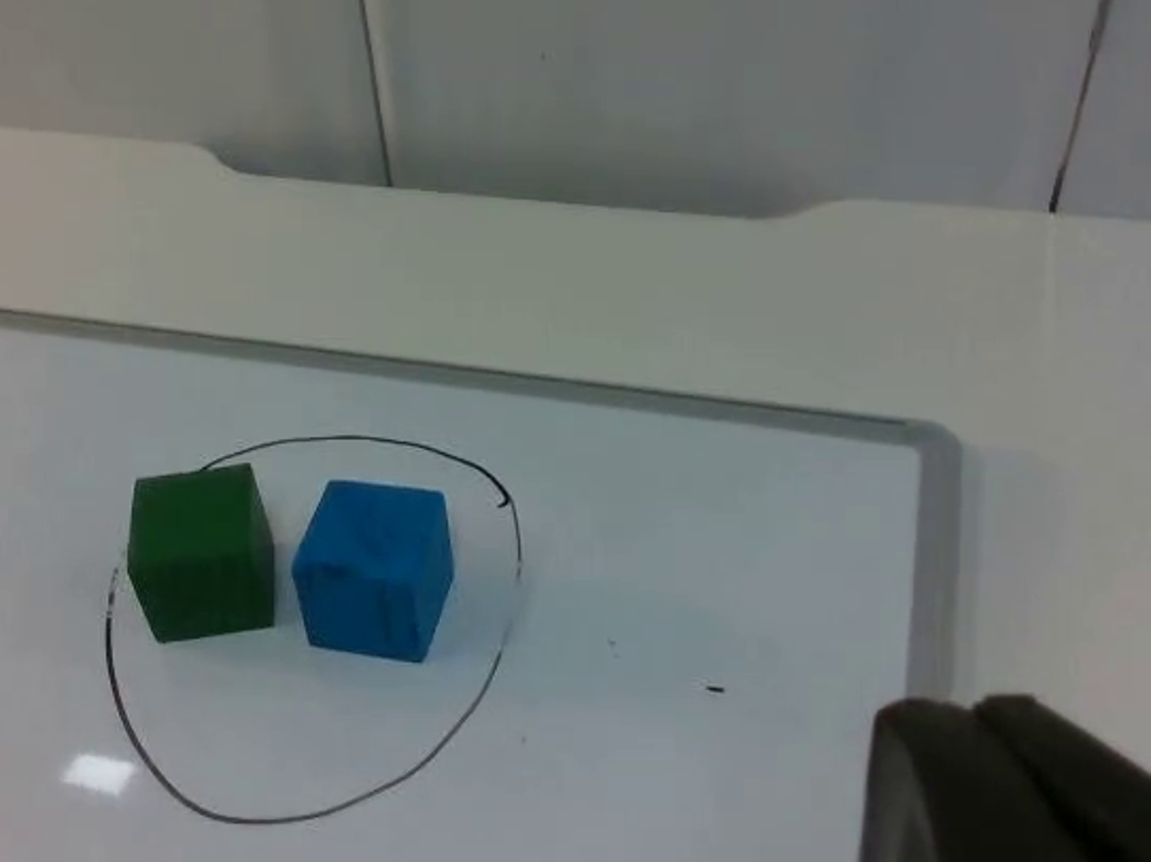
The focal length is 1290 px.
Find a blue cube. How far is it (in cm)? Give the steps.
Pixel: (370, 565)
Opposite edges: (362, 652), (383, 485)
Span in pixels = √((383 - 362)² + (652 - 485)²) = 168 px
True span ≈ 6.8 cm
Distance from the camera = focal length × true span / span in pixels = 1290 × 6.8 / 168 = 52.2 cm
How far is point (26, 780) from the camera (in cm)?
49.4
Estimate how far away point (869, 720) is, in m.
0.485
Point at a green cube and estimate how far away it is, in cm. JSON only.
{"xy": [200, 555], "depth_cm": 50.4}
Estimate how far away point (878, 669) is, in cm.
50.2
